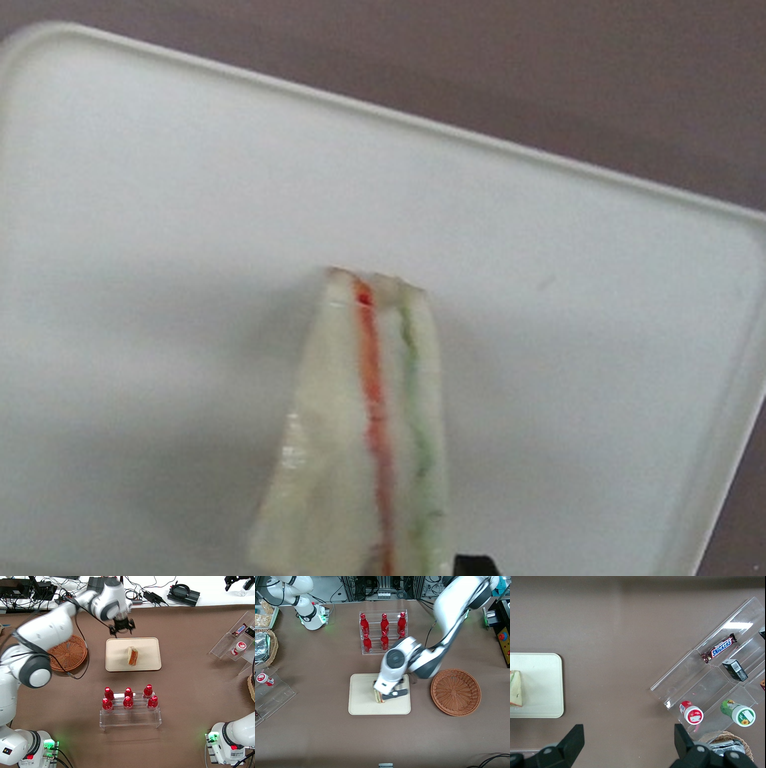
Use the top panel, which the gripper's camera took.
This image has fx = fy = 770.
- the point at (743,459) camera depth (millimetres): 409
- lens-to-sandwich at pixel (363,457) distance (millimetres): 348
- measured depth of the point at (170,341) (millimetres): 341
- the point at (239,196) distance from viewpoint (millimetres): 337
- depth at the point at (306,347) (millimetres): 354
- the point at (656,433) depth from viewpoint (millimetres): 396
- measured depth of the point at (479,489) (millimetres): 383
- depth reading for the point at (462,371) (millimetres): 371
